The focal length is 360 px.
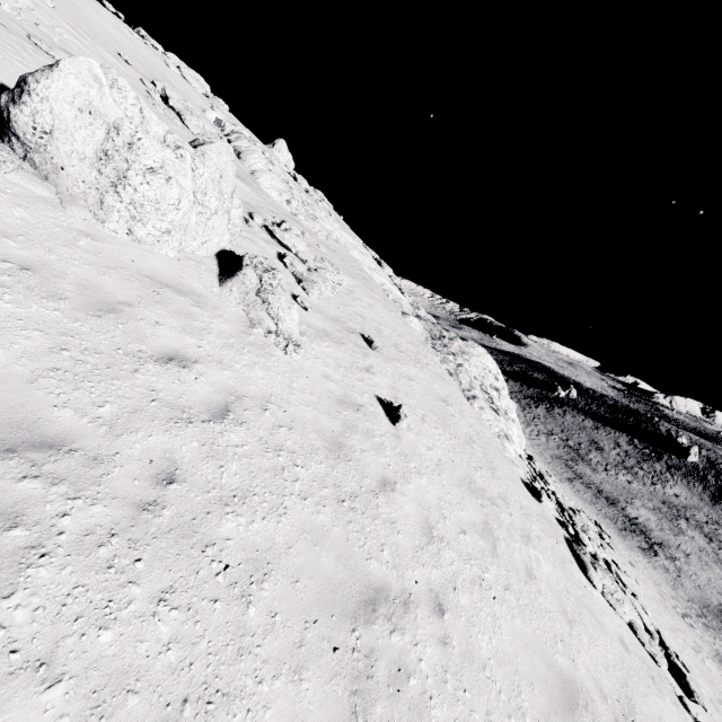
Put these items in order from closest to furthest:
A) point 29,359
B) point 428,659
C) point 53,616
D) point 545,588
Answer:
point 53,616 → point 29,359 → point 428,659 → point 545,588

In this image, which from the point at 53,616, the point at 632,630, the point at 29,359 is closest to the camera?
the point at 53,616

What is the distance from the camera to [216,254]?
9148mm

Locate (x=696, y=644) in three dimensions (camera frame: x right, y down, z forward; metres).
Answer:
(19.20, 16.23, 20.66)

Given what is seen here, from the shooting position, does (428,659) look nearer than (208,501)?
No

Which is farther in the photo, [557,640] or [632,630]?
[632,630]

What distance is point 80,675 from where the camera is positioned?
2.54 meters

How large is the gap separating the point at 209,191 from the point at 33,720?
857 centimetres

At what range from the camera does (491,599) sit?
6316 mm

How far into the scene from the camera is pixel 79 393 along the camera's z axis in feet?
13.5

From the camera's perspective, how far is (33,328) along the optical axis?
430 centimetres

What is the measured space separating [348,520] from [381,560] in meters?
0.73

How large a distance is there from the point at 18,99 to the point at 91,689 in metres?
8.17

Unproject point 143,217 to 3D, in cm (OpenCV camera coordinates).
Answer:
(-409, -271, 680)

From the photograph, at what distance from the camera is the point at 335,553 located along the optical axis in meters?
4.77

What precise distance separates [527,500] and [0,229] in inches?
574

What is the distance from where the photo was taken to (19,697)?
7.56 feet

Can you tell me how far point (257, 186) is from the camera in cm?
1808

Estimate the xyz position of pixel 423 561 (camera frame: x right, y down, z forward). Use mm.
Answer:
(1017, 3252, 5863)

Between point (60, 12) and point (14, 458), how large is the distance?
19225 millimetres

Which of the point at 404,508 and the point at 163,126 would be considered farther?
the point at 163,126

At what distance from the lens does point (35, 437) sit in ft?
11.4

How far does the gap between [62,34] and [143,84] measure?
3.62 meters
